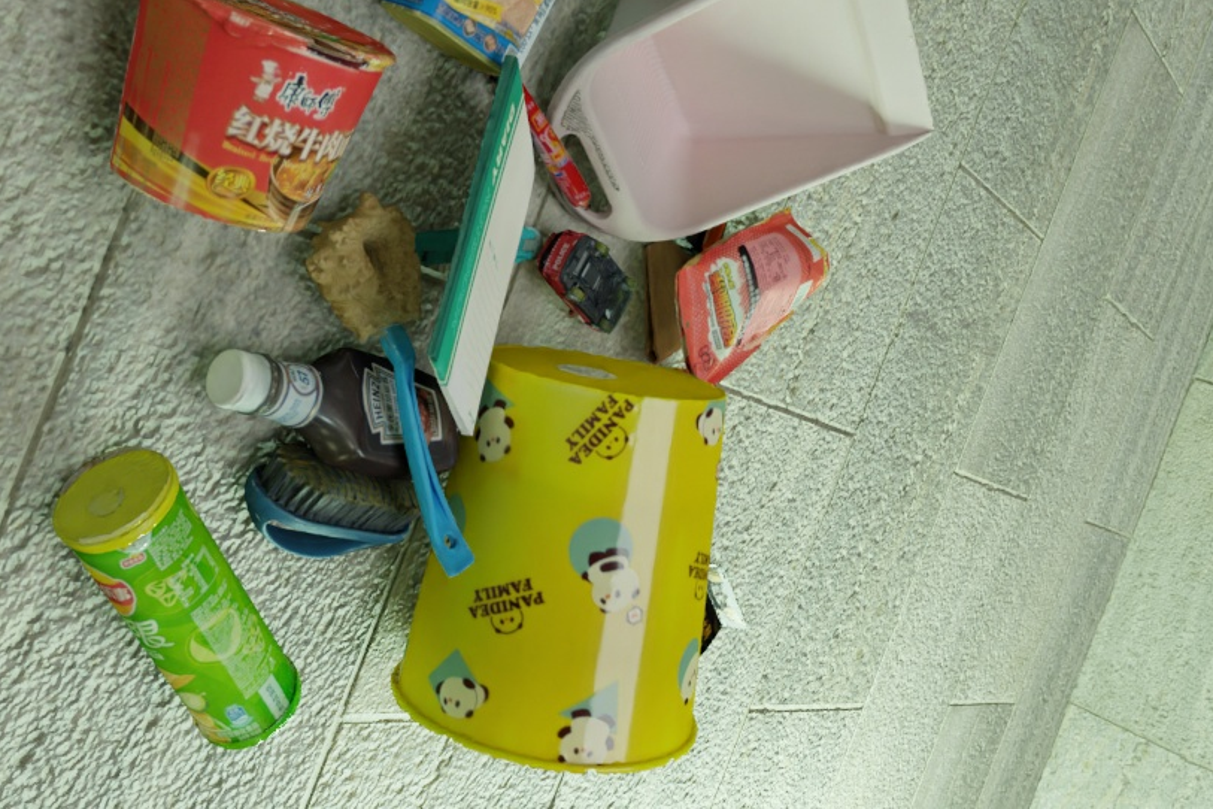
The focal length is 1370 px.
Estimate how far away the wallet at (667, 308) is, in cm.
119.3
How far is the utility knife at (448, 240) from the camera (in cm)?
97.0
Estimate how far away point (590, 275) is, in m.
1.038
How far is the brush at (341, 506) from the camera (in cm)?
91.3
